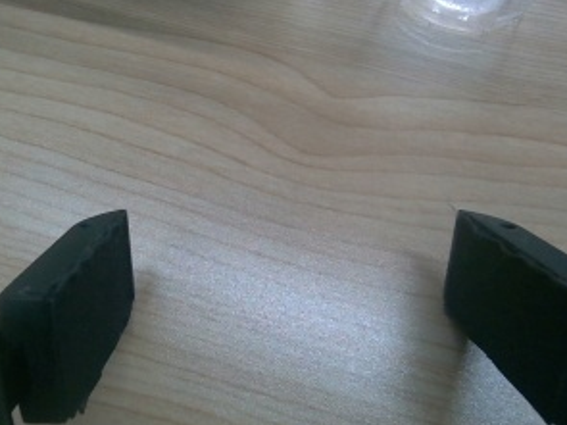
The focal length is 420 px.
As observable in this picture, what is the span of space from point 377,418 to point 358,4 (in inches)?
5.55

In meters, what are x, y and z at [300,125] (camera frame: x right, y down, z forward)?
(0.005, -0.027, 0.130)

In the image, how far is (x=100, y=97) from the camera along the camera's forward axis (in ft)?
0.432

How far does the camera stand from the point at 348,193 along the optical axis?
0.120m

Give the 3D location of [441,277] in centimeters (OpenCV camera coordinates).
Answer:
(4.0, 1.7, 10.9)

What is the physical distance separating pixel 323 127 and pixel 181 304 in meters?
0.068

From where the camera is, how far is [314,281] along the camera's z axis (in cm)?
10.7

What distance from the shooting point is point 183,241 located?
110 millimetres

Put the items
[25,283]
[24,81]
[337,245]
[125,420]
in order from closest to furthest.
1. [25,283]
2. [125,420]
3. [337,245]
4. [24,81]

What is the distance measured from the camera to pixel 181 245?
0.109 metres

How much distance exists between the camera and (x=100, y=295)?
0.071 m

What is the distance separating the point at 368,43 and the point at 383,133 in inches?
1.60

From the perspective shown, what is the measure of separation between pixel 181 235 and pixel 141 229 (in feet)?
0.037

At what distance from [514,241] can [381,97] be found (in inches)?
2.97

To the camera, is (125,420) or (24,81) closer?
(125,420)

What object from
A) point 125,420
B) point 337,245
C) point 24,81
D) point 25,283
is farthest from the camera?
point 24,81

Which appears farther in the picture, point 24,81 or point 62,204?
point 24,81

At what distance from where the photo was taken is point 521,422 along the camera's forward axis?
95 millimetres

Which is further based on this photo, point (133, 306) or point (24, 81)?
point (24, 81)

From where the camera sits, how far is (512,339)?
0.245 ft

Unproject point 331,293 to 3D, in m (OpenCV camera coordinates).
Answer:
(0.012, 0.020, 0.106)

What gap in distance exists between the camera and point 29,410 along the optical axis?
60 mm

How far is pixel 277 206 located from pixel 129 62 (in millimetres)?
75
